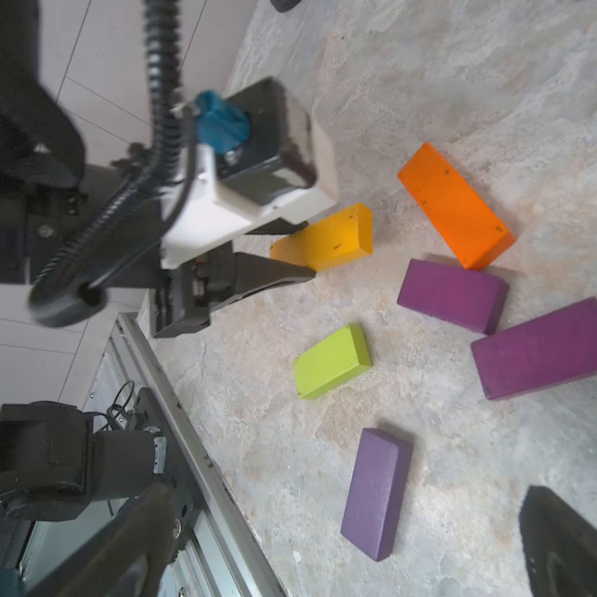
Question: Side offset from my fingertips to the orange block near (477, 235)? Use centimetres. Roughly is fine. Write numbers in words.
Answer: Right: seven centimetres

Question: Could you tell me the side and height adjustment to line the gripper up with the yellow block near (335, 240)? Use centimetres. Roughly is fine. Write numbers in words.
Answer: Left: one centimetre; up: one centimetre

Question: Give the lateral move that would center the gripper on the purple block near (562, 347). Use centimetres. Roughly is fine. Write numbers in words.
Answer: Right: ten centimetres

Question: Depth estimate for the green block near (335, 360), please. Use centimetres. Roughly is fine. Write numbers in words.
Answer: Twenty-six centimetres

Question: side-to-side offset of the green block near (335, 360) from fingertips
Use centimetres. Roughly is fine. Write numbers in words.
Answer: Left: one centimetre

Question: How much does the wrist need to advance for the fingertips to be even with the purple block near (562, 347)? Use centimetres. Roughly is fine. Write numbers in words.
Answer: Eight centimetres

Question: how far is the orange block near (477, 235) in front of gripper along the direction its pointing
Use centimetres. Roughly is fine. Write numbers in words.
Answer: Thirteen centimetres

